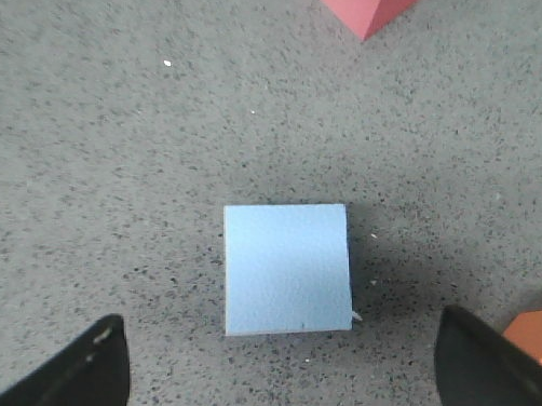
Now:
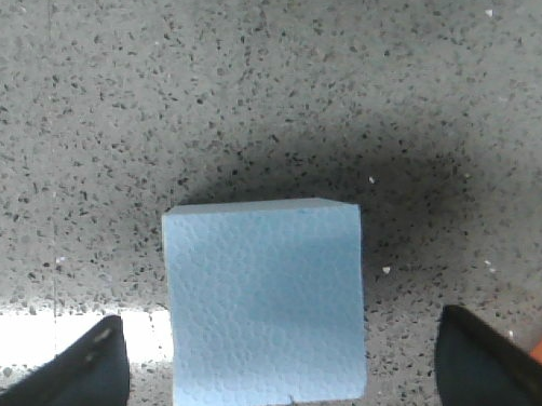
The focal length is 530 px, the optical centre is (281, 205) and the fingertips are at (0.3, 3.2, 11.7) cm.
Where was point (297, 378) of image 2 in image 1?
[306, 311]
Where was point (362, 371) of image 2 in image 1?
[349, 311]
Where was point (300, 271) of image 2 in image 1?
[307, 243]
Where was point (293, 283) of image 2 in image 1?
[302, 250]
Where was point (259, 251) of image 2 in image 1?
[282, 230]
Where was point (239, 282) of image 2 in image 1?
[269, 248]
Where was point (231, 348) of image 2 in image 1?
[264, 289]
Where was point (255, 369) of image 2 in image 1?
[279, 304]
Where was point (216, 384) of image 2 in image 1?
[253, 312]
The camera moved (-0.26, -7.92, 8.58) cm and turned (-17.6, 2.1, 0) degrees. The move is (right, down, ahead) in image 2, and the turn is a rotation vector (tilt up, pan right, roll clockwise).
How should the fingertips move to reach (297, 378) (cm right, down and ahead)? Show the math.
In image 1: (306, 311)
Lens distortion: small
With the camera's turn undone = (306, 311) rotated by (17.6, -2.1, 0) degrees = (286, 147)
Disparity in y = 147 - 378 = -231 px
Pixels from centre = 147 - 205 = -58 px
Depth = (focal length · move down - pixels from centre · move ahead) / disparity = (530 · (-7.92) - (-58) · 8.58) / (-231) = (-4197.6 - (-497.64)) / (-231) = -3699.96 / (-231) = 16.0 cm
Right of the camera = (x - centre x) · depth / focal length = (297 - 281) · 16.0 / 530 = 0.5 cm
Down from the camera = (y - centre y) · depth / focal length = (378 - 205) · 16.0 / 530 = 5.2 cm
Offset = (right, down, depth) - fingertips = (0.5, 5.2, 16.0) - (0.3, 3.2, 11.7) = (0.2, 2.0, 4.3) cm
Between the fingers? no
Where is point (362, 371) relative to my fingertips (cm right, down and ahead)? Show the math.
In image 1: (349, 311)
Lens distortion: small
With the camera's turn undone = (349, 311) rotated by (17.6, -2.1, 0) degrees = (328, 146)
Disparity in y = 146 - 371 = -225 px
Pixels from centre = 146 - 205 = -59 px
Depth = (focal length · move down - pixels from centre · move ahead) / disparity = (530 · (-7.92) - (-59) · 8.58) / (-225) = (-4197.6 - (-506.22)) / (-225) = -3691.38 / (-225) = 16.4 cm
Right of the camera = (x - centre x) · depth / focal length = (362 - 281) · 16.4 / 530 = 2.5 cm
Down from the camera = (y - centre y) · depth / focal length = (371 - 205) · 16.4 / 530 = 5.1 cm
Offset = (right, down, depth) - fingertips = (2.5, 5.1, 16.4) - (0.3, 3.2, 11.7) = (2.2, 1.9, 4.7) cm
Between the fingers? no
